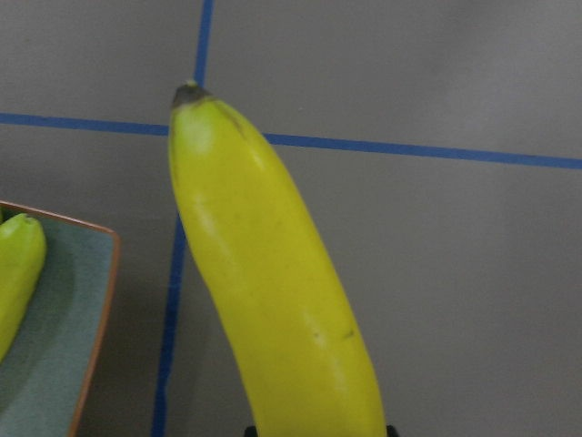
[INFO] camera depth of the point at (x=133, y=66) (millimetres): 390
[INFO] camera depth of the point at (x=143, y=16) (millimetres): 402
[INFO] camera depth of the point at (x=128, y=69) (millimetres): 390
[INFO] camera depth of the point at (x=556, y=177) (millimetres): 347
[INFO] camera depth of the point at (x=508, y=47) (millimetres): 376
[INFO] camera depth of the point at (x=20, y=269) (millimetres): 274
